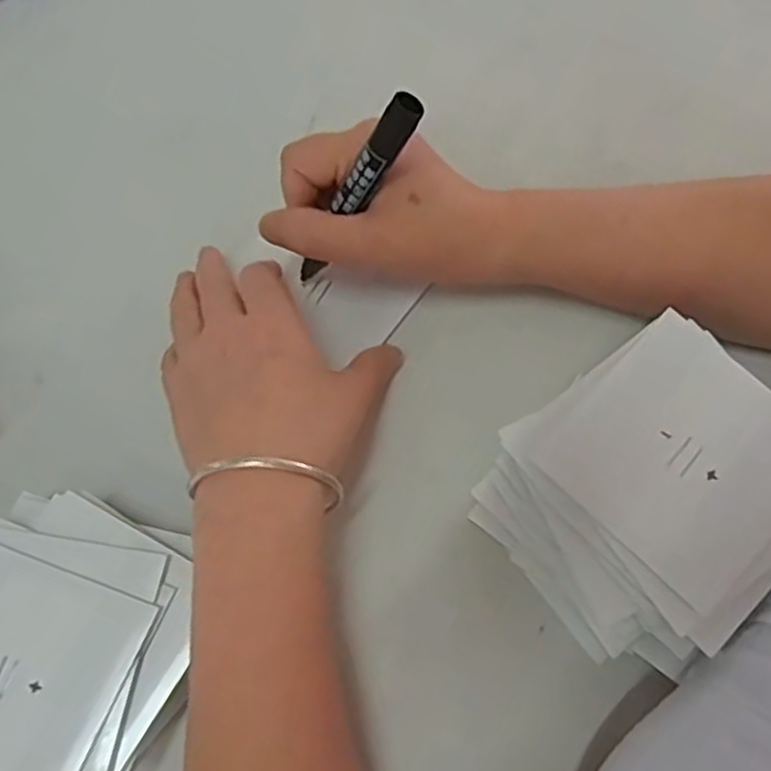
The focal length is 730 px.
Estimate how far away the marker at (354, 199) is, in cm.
33.8
